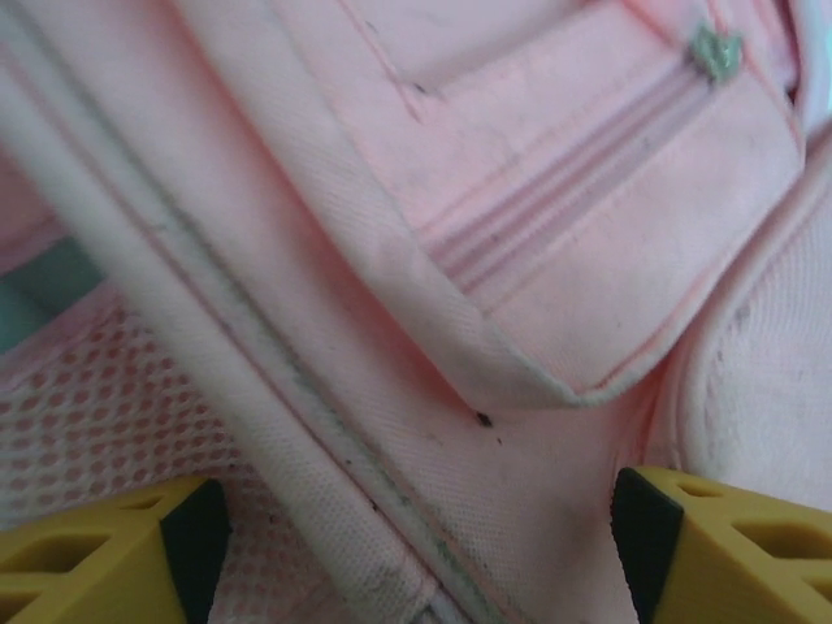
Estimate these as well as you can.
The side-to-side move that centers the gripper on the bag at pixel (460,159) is 0.008 m right.
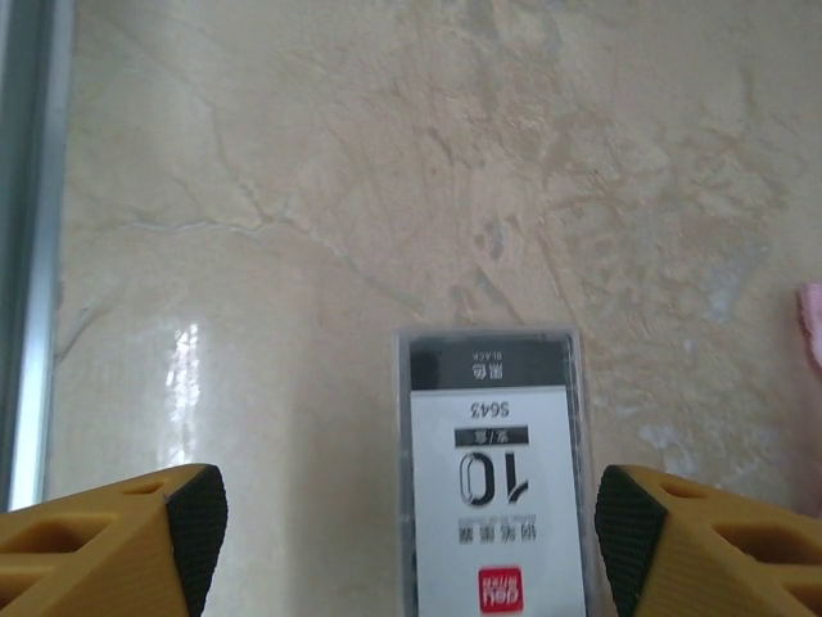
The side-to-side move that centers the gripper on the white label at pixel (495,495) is 0.025 m right.
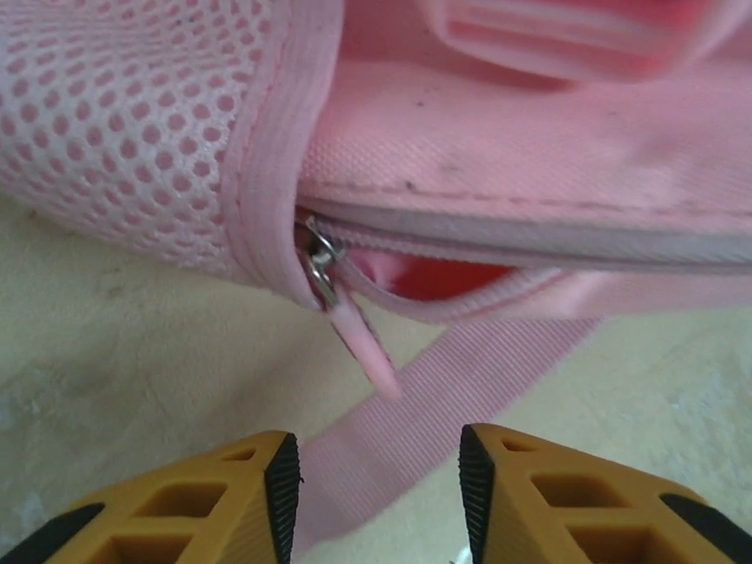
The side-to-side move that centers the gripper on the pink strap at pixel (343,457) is 0.010 m left.
